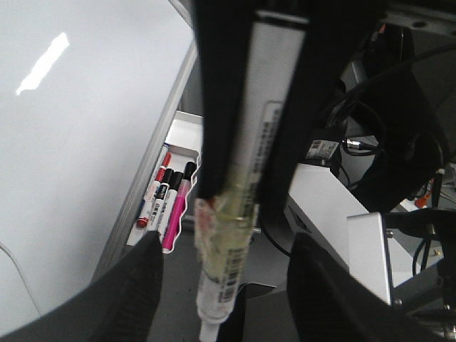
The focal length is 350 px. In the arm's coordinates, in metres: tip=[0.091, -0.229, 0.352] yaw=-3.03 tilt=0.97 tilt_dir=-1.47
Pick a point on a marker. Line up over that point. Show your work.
Marker: at (239, 236)
Going straight down, the gripper lands at: (227, 256)
Error right in the picture ≈ 0.003 m
Error up in the picture ≈ 0.003 m
Picture right, in the arm's axes = (cos(yaw), sin(yaw)) = (cos(-3.03), sin(-3.03)) = (-0.994, -0.111)
Picture up, in the arm's axes = (-sin(yaw), cos(yaw)) = (0.111, -0.994)
Move = error right × picture right + error up × picture up = 0.003 × (-0.994, -0.111) + 0.003 × (0.111, -0.994) = (-0.003, -0.003) m
Target = tip + move = (0.091, -0.229) + (-0.003, -0.003) = (0.088, -0.232) m
Distance to move = √((-0.003)² + (-0.003)²) = 0.004 m
Lined up already (within 0.02 m)? 0.004 < 0.02, so yes
